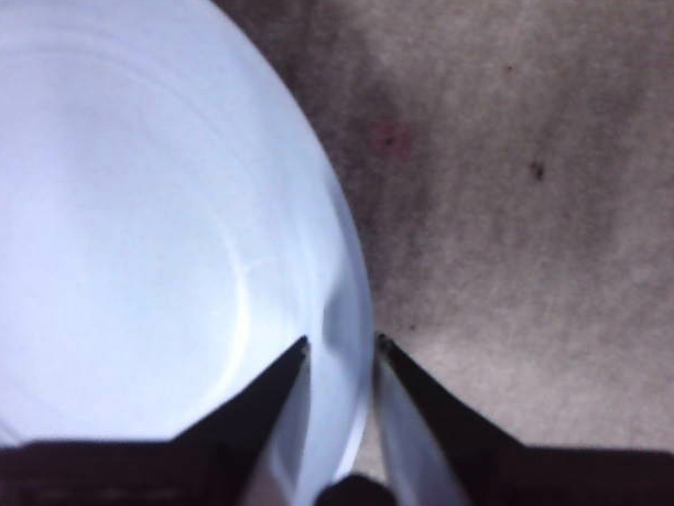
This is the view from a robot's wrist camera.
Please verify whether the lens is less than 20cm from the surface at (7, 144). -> Yes.
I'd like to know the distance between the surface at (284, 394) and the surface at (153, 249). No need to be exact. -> 8cm.
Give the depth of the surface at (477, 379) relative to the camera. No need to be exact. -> 14cm.
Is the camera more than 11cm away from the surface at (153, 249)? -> Yes.
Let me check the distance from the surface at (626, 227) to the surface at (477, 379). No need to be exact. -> 6cm.
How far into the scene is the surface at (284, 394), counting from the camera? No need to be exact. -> 10cm.
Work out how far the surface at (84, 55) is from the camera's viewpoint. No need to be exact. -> 14cm.
